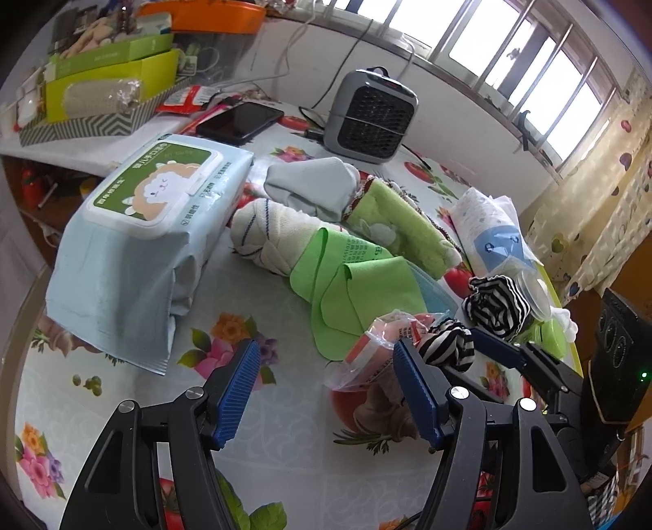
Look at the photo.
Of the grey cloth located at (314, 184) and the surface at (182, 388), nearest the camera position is the surface at (182, 388).
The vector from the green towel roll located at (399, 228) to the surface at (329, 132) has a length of 8 in.
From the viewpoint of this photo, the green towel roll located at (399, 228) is 8 in away.
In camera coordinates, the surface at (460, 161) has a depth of 23 in.
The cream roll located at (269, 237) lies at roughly 6 in from the camera.
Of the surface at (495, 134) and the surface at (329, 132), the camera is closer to the surface at (329, 132).
